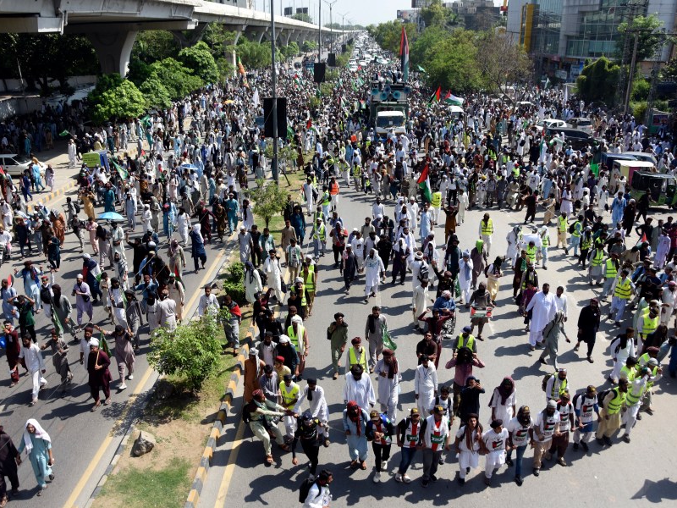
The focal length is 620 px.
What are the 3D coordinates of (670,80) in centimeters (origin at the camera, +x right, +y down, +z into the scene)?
(2093, -1091, 3950)

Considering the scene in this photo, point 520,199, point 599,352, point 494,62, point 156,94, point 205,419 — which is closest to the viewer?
point 205,419

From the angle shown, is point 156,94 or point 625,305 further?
point 156,94

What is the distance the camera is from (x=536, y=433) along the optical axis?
26.9 feet

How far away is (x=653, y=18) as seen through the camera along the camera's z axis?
46719 millimetres

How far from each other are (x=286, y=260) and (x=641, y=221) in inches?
478

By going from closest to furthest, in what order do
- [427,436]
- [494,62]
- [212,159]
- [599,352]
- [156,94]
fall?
[427,436] → [599,352] → [212,159] → [156,94] → [494,62]

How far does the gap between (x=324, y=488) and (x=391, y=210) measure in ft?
52.3

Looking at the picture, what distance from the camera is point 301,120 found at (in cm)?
3624

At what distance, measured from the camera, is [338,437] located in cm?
909

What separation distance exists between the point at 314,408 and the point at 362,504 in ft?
4.51

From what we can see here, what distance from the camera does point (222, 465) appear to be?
8574 millimetres

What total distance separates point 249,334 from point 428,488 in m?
5.38

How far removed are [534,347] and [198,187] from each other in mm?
13711

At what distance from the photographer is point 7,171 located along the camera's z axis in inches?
1000

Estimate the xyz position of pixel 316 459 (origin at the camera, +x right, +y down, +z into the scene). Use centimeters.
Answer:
(-30, 270, 814)

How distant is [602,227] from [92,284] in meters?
12.2

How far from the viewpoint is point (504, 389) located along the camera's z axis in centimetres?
845

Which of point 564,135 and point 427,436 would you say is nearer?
point 427,436

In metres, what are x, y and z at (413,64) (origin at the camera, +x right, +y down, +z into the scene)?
(9.28, -23.47, 76.99)

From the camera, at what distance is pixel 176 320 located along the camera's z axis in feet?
40.1

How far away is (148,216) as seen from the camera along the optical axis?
17782mm

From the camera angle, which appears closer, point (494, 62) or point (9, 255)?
point (9, 255)
